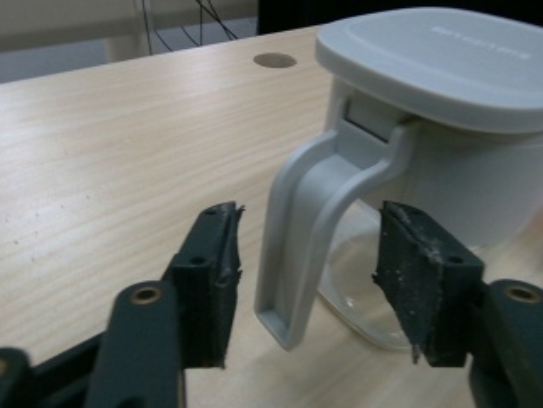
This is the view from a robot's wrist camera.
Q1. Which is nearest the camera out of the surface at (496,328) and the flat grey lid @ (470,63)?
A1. surface at (496,328)

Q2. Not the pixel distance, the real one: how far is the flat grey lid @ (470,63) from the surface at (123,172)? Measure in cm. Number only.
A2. 21.0

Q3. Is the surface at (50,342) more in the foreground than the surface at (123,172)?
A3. yes

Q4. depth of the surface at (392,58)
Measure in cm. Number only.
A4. 9.4

